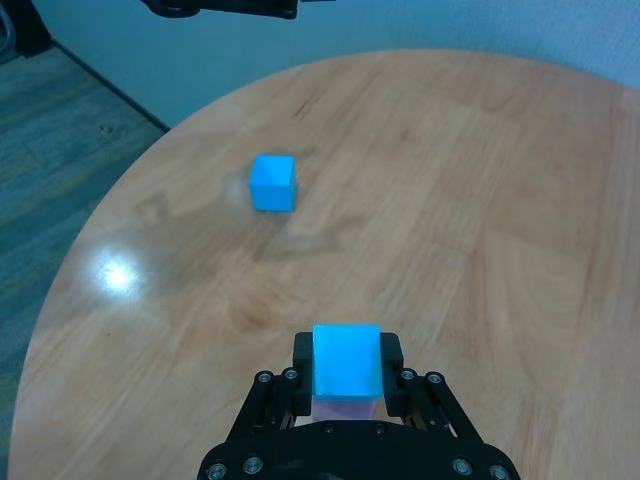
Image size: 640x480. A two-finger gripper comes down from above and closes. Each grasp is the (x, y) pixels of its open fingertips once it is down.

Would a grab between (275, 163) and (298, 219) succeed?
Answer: Yes

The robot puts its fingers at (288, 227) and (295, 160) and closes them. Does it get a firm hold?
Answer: Yes

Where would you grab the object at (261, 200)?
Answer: [[241, 191], [308, 191]]

